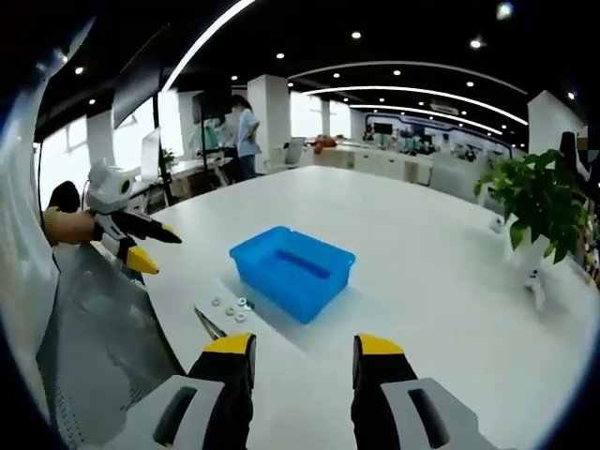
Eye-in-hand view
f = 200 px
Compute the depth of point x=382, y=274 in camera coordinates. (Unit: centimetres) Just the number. 32.8
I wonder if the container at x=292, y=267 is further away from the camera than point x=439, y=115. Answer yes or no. No.
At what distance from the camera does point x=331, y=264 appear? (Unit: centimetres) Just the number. 31.5
